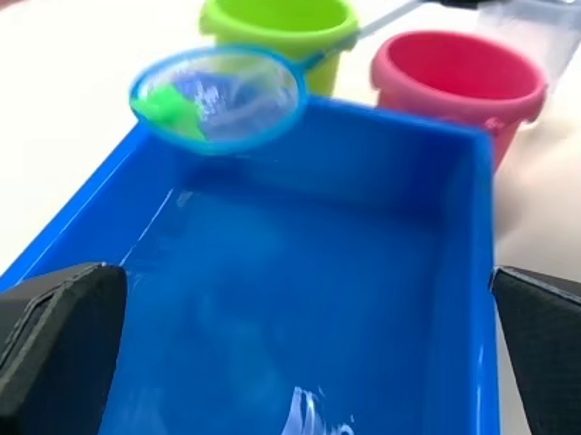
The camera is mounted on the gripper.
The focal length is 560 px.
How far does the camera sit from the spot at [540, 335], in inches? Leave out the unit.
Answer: 3.2
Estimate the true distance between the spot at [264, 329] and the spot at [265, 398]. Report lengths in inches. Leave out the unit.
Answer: 1.6
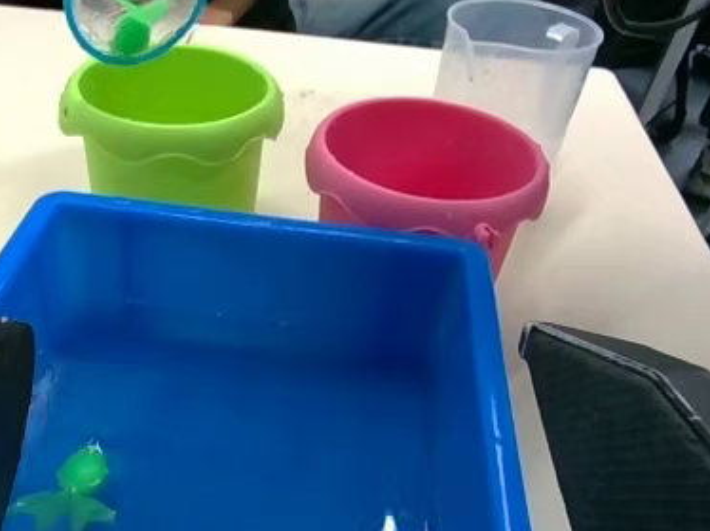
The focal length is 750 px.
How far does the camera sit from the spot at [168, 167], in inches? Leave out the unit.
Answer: 13.1
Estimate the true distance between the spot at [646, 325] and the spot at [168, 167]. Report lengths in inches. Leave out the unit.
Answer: 10.3
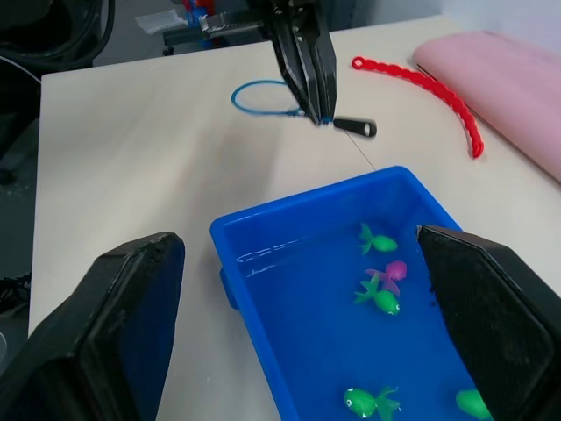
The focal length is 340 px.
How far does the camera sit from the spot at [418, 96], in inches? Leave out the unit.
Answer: 21.6
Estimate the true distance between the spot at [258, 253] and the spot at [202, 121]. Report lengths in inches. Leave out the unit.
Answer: 9.6
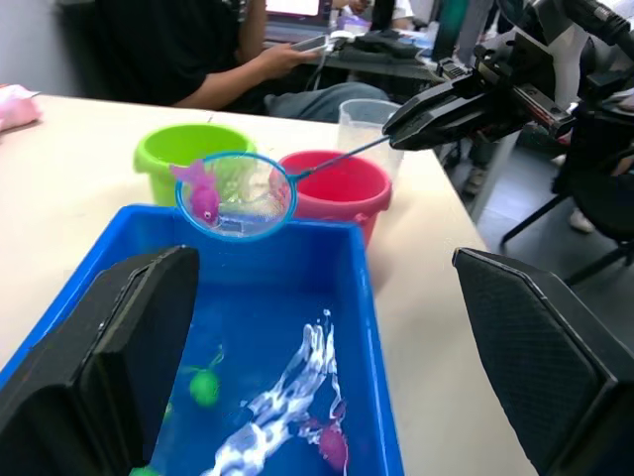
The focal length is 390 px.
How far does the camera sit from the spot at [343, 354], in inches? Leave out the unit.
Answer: 10.3
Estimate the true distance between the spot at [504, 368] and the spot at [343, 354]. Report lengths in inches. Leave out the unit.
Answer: 7.6
